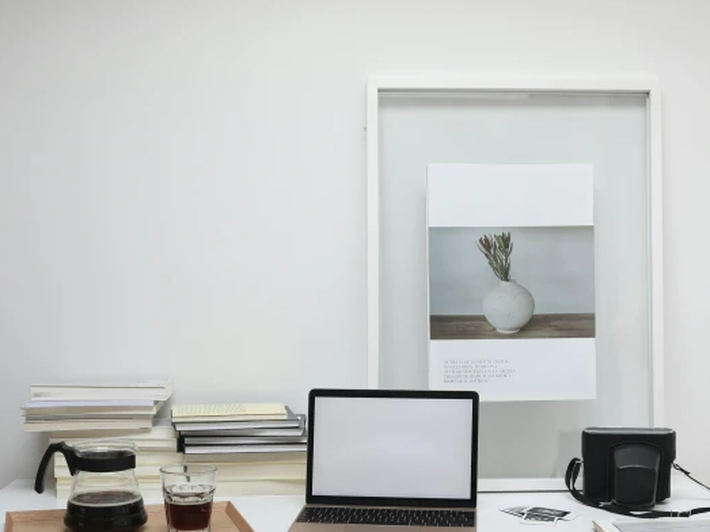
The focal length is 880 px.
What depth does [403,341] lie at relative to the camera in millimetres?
2006

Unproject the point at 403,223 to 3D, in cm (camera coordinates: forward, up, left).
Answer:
(202, 10, -11)

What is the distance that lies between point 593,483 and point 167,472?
86cm

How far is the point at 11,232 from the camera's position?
201 cm

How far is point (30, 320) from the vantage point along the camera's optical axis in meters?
2.01

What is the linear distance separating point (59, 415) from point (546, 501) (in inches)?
40.7

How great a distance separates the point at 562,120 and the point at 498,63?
0.66ft

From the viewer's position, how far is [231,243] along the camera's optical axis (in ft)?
6.65

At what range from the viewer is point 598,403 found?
6.60 ft

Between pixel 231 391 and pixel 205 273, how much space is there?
0.92 feet

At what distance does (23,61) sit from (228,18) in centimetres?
48

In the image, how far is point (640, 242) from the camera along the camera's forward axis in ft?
6.70

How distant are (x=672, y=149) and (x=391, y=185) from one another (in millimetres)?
677

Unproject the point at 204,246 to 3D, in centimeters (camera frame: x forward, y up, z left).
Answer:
(202, 5, 35)

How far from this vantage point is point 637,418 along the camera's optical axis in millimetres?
2018

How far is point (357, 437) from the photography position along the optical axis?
69.2 inches

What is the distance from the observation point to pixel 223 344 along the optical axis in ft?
6.64

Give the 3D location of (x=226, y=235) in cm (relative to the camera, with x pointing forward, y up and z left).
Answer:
(203, 7, 30)
